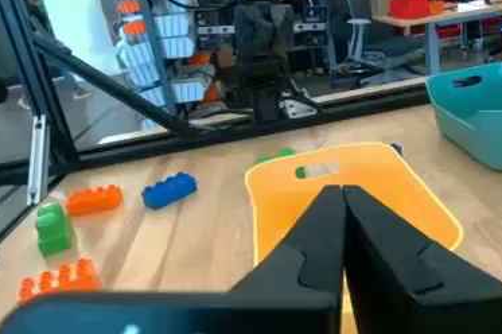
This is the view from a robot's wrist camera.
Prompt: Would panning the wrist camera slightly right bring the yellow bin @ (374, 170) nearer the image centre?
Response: yes

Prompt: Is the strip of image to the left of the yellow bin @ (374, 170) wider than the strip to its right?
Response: yes

